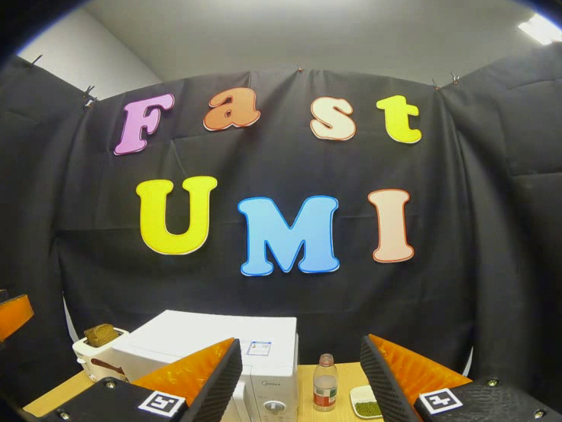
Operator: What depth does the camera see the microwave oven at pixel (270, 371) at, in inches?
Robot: Its depth is about 13.6 inches.
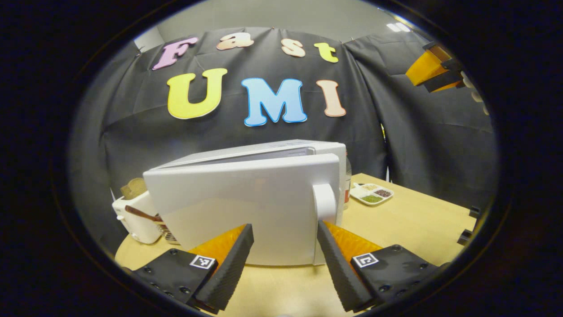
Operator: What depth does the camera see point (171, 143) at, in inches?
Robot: Its depth is about 21.3 inches.
